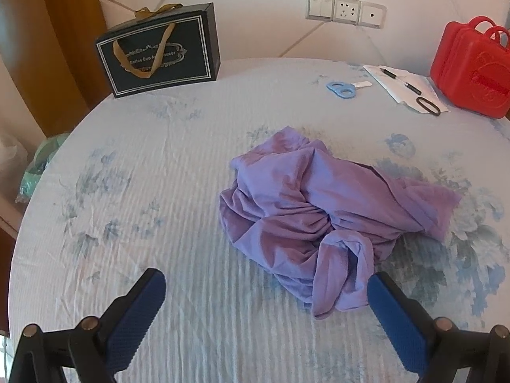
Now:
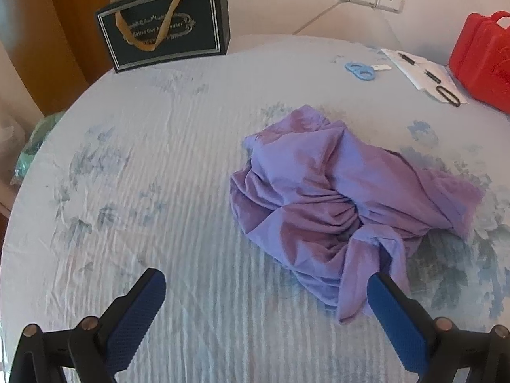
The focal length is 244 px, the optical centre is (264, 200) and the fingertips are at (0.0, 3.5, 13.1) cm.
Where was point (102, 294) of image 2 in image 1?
[108, 299]
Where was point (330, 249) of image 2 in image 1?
[305, 254]
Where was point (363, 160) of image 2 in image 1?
[332, 175]
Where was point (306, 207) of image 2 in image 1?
[283, 218]
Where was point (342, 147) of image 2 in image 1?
[314, 164]
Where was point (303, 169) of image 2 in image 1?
[279, 185]
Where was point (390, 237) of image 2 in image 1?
[354, 240]
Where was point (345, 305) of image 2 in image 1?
[318, 302]
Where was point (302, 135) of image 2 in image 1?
[280, 155]
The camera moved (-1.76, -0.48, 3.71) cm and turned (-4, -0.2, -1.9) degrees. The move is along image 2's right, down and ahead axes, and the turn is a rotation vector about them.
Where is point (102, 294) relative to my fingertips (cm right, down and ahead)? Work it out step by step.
Match in image 1: (108, 299)
Lens distortion: too large to triangulate
Depth by eye ~ 21.5 cm
Right of the camera ~ -18.2 cm
Down from the camera ~ 10.5 cm
From the fingertips = (right, down, depth) - fingertips = (-18.2, 10.5, 21.5) - (0.0, 3.5, 13.1) = (-18.2, 7.0, 8.4) cm
Between the fingers? no
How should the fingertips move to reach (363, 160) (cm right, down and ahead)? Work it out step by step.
Match in image 1: (332, 175)
Lens distortion: too large to triangulate
Depth by eye ~ 20.9 cm
Right of the camera ~ 9.1 cm
Down from the camera ~ -3.7 cm
From the fingertips = (right, down, depth) - fingertips = (9.1, -3.7, 20.9) - (0.0, 3.5, 13.1) = (9.1, -7.2, 7.8) cm
Between the fingers? no
